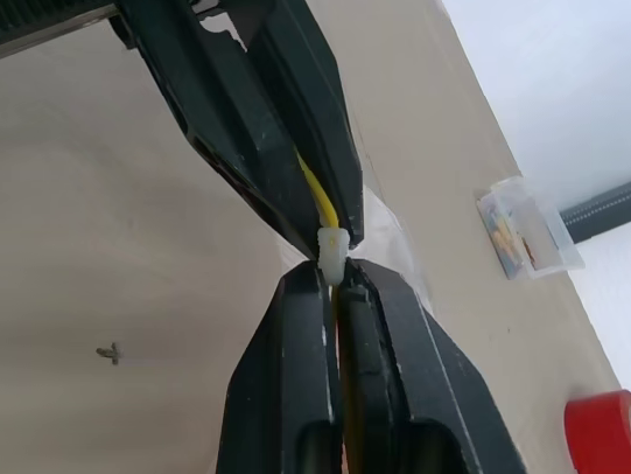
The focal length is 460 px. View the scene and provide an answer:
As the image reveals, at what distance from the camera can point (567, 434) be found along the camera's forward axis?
393mm

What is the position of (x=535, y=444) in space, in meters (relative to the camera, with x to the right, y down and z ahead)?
(0.163, 0.153, 0.349)

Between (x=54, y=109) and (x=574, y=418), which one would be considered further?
(x=574, y=418)

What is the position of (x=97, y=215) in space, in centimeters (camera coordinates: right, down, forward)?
(-8.2, -0.8, 16.8)

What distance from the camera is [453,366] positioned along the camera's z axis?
6.6 cm

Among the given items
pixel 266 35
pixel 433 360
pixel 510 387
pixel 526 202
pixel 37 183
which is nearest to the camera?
pixel 433 360

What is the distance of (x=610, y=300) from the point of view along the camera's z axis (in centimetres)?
73.1

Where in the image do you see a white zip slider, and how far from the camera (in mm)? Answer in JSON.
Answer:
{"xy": [331, 249], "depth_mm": 92}

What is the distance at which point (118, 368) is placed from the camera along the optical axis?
0.152 meters

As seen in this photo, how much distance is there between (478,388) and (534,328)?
424 mm

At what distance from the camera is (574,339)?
50.7 centimetres

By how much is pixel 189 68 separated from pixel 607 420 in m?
0.430

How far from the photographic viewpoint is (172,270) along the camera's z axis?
0.597 feet

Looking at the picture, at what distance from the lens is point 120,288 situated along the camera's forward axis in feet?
0.534

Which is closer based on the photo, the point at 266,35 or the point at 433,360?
the point at 433,360

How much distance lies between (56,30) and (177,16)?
3.6 cm

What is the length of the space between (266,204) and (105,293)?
0.091m

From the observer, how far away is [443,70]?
59.9 centimetres
